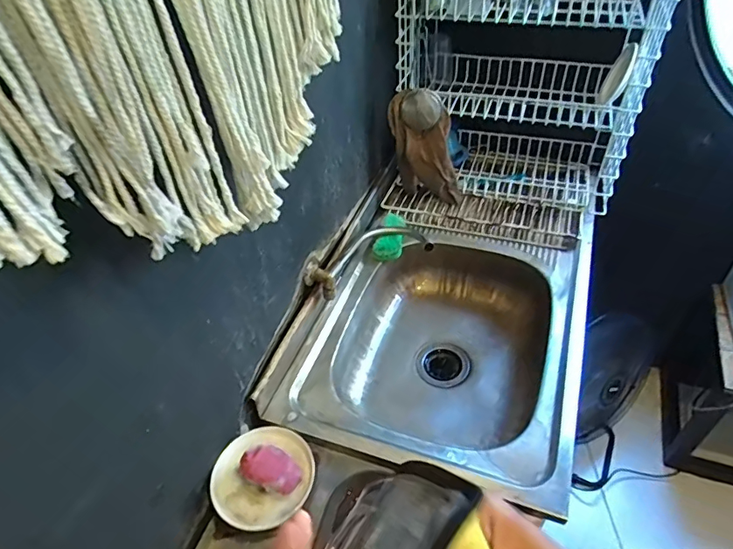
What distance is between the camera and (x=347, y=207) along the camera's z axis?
1.05 m

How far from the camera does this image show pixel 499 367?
1.02 meters

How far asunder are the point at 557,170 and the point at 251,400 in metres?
0.91

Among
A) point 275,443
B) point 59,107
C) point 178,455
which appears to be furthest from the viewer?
point 275,443

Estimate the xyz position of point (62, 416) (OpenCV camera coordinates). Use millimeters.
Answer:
(-282, 132, 457)

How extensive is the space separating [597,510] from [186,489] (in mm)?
1219

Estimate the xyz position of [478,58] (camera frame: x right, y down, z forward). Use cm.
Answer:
(25.8, -50.0, 114.0)

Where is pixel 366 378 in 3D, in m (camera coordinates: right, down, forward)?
(-0.001, 0.211, 1.005)

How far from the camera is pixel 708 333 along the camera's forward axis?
1518 mm

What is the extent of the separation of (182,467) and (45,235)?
1.415ft

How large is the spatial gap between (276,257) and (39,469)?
42.7cm

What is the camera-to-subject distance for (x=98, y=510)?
523mm

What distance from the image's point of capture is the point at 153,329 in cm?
55.4

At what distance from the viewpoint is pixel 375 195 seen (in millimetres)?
1142

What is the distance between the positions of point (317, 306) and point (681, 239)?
1.03m

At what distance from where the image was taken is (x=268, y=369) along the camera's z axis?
821mm

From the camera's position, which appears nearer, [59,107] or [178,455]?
[59,107]

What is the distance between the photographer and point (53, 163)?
33.8 cm

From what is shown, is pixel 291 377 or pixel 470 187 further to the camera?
pixel 470 187

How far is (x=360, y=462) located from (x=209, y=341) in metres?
0.31

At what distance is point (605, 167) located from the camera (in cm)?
113.9

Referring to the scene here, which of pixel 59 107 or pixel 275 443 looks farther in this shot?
pixel 275 443

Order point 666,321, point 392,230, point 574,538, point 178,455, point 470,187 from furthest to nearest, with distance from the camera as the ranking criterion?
point 666,321 → point 574,538 → point 470,187 → point 392,230 → point 178,455
